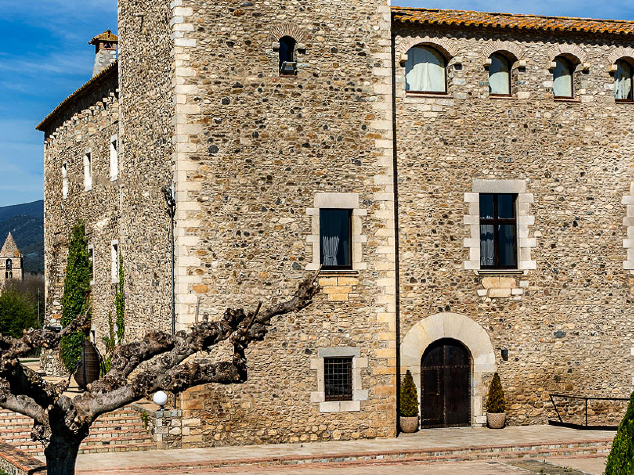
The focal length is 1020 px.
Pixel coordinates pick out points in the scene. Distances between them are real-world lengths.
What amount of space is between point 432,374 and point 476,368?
37.7 inches

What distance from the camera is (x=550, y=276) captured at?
22.2 m

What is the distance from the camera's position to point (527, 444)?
19278mm

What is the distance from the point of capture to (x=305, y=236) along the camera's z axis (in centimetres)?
1956

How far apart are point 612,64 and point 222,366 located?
16.3m

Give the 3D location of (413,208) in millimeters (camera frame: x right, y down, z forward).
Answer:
(2015, -613, 21337)

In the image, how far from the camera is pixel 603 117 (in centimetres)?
2267

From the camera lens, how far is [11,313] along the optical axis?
164ft

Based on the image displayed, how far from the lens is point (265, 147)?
19.4 m

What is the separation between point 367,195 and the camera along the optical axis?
19897 mm

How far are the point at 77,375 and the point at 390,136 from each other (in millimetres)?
12855

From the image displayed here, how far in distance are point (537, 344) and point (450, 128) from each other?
500 centimetres

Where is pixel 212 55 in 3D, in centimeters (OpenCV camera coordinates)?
(-196, -343, 1911)

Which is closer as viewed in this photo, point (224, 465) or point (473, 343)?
point (224, 465)

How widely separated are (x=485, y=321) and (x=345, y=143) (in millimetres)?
5071

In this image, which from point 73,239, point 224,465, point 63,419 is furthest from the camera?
point 73,239

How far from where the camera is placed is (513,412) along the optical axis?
21.9 metres

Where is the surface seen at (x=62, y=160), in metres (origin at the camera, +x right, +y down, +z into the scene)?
(-8.02, -2.44, 32.13)

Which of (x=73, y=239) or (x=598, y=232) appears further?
(x=73, y=239)

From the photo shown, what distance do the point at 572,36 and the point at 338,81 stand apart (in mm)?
5999

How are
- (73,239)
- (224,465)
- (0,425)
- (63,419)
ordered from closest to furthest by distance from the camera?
(63,419) < (224,465) < (0,425) < (73,239)

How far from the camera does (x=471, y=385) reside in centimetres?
2175

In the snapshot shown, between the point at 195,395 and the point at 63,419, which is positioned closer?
the point at 63,419
